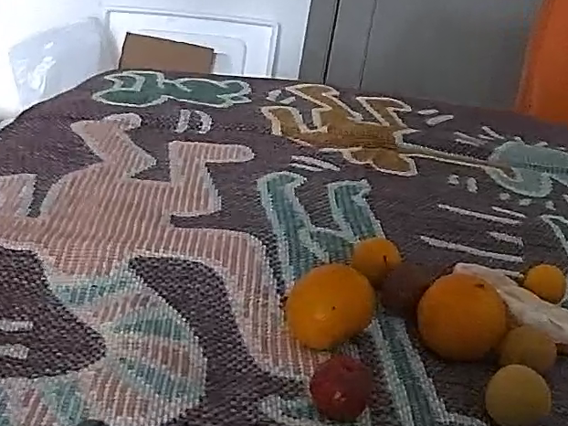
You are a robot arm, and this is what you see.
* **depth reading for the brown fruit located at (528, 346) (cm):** 29.5
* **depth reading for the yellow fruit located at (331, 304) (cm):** 28.4
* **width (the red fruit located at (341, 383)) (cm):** 2.4
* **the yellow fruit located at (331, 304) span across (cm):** 4.0
